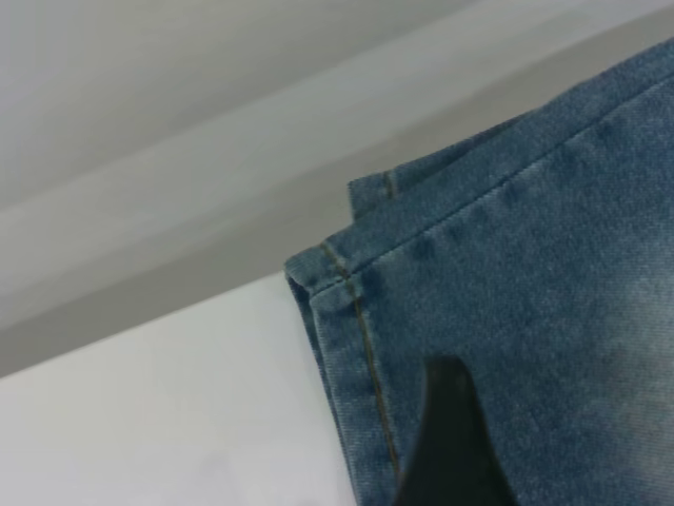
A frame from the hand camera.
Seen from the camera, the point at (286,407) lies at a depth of 9.5 inches.
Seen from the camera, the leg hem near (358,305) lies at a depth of 9.2 inches.
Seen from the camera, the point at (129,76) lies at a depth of 9.4 inches.
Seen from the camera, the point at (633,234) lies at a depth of 8.7 inches.
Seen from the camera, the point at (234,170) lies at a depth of 11.2 inches.
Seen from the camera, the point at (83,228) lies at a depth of 11.6 inches.
